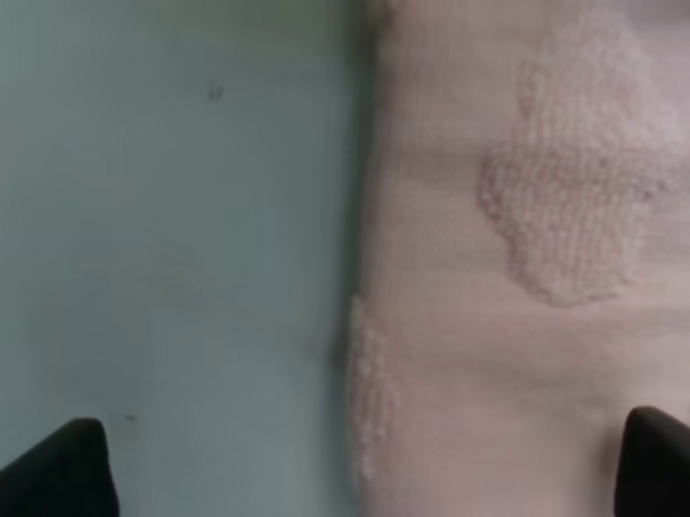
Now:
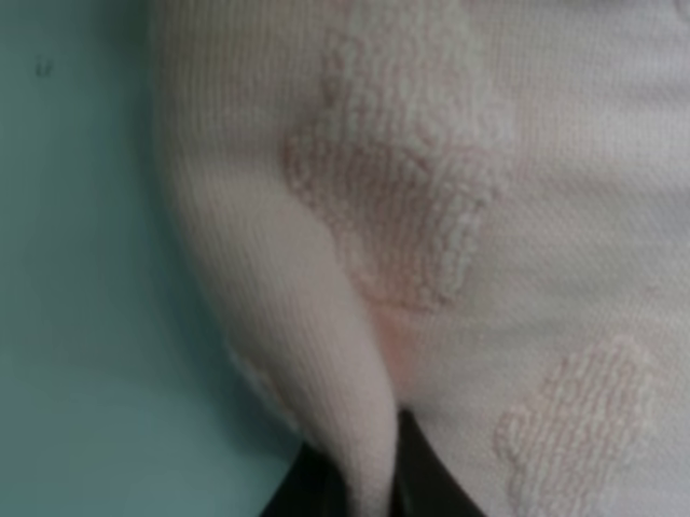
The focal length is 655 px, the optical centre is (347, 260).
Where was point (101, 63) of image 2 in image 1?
[263, 93]
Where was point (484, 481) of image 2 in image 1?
[572, 449]
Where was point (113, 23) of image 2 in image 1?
[274, 61]
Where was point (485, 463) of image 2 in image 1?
[573, 433]
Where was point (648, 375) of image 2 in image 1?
out of view
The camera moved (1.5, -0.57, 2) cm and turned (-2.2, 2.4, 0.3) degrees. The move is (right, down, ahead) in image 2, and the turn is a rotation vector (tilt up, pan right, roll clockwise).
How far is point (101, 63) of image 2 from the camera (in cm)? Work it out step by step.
In image 1: (263, 93)
Lens distortion: small
Corrected for the turn = (263, 93) rotated by (2.2, -2.4, -0.3) degrees = (233, 65)
Shift in x = 233 - 101 = 132 px
Pixels from centre = 233 - 347 = -114 px
Depth = (focal length * move right - pixels from centre * move ahead) / shift = (655 * 1.5 - (-114) * 2) / 132 = (982.5 - (-228)) / 132 = 1210.5 / 132 = 9.2 cm
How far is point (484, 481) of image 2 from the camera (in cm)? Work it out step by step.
In image 1: (572, 449)
Lens distortion: small
Corrected for the turn = (572, 449) rotated by (2.2, -2.4, -0.3) degrees = (541, 419)
Shift in y = 419 - 481 = -62 px
Pixels from centre = 419 - 260 = 159 px
Depth = (focal length * move down - pixels from centre * move ahead) / shift = (655 * (-0.57) - 159 * 2) / (-62) = (-373.35 - 318) / (-62) = -691.35 / (-62) = 11.2 cm
